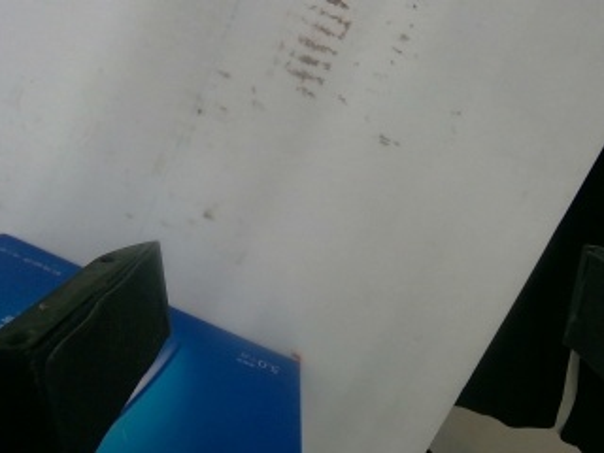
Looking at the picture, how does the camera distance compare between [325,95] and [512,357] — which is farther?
[512,357]

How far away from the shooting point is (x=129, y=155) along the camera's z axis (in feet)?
1.001

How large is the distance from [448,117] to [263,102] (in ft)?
0.457

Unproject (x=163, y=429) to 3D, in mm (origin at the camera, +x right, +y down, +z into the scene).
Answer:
(-69, 101, 207)

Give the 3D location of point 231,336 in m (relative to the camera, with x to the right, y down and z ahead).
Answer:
(-0.055, 0.086, 0.324)

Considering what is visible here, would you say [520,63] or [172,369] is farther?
[520,63]

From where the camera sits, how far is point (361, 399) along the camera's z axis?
13.58 inches

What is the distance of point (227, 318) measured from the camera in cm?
32.8

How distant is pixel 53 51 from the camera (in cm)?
29.2

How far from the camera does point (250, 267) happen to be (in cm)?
32.2

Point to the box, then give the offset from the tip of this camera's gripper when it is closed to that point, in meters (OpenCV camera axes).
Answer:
(208,397), offset (-0.071, 0.093, 0.131)

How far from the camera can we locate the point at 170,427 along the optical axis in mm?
209

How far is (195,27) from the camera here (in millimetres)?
291

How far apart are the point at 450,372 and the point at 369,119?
0.730 ft

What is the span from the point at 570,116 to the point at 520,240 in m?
0.105

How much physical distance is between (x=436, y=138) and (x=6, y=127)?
31.2 cm

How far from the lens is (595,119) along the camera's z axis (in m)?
0.308

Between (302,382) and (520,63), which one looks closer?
(520,63)
